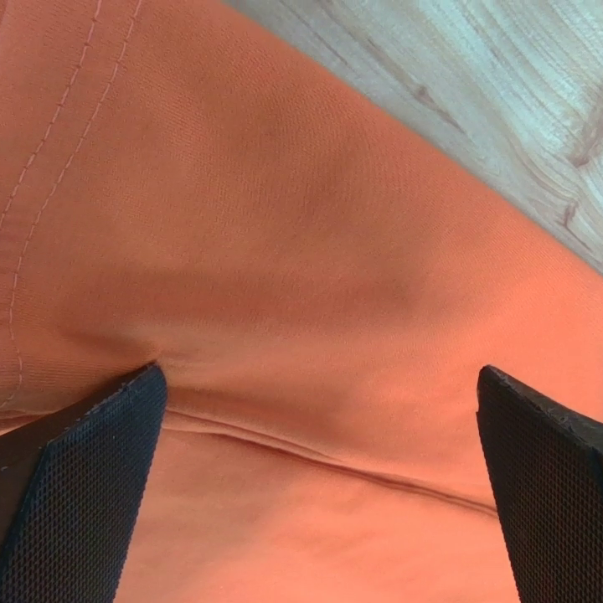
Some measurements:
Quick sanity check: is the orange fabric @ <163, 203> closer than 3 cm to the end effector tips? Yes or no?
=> No.
